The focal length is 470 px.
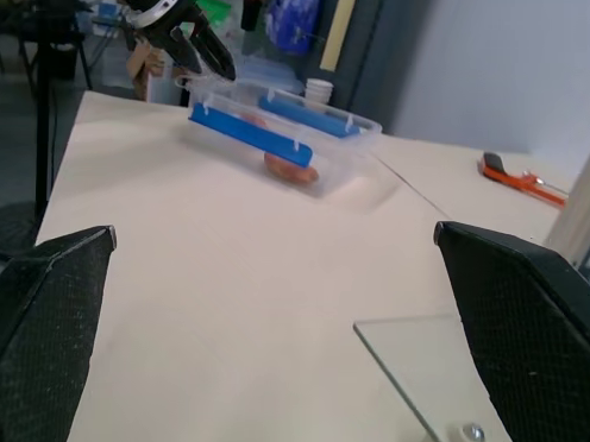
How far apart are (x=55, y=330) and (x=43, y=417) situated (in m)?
0.012

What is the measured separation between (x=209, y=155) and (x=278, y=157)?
10.8cm

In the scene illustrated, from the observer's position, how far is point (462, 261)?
9.5cm

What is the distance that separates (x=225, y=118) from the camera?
18.01 inches

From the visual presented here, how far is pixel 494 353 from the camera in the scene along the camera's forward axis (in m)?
0.083

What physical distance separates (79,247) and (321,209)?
0.385m

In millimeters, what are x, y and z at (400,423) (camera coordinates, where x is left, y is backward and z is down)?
(-50, -233, 97)

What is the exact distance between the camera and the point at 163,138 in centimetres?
54.8

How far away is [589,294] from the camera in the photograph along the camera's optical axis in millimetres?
70

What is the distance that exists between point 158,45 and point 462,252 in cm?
44.0

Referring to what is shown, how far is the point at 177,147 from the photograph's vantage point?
0.533 metres

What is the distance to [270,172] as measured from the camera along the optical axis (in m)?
0.519

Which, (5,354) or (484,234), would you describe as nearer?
(5,354)

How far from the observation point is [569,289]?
0.071 metres

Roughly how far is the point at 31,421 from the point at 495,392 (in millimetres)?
73

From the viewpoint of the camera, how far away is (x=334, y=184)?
52.9cm

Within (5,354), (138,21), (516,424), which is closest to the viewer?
(5,354)

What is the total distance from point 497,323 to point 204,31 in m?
0.457

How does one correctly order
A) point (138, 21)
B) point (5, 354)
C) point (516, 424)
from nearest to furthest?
point (5, 354), point (516, 424), point (138, 21)

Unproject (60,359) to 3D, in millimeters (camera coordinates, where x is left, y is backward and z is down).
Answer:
(37, -71, 22)

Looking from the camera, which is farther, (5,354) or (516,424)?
(516,424)

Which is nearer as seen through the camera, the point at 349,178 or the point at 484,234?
the point at 484,234

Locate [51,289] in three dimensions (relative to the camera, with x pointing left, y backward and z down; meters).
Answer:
(0.037, -0.069, 0.011)
